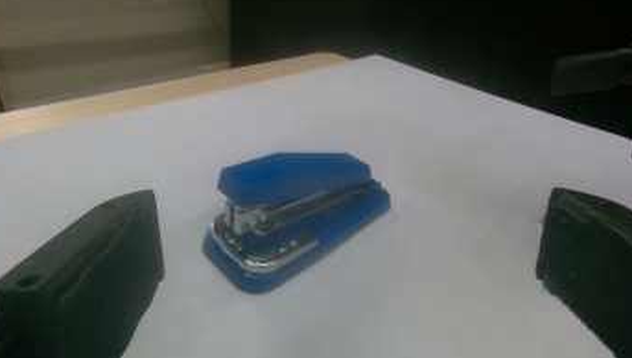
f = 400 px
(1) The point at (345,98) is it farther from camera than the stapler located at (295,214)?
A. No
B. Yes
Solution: B.
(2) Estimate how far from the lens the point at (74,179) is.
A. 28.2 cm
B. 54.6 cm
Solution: A.
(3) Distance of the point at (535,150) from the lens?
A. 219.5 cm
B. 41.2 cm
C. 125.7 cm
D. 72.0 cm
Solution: B.
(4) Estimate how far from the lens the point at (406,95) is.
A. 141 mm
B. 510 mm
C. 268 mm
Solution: B.
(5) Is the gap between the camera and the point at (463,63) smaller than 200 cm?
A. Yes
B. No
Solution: A.
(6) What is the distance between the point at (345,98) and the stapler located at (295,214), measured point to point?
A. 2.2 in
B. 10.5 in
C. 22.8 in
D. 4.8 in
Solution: B.
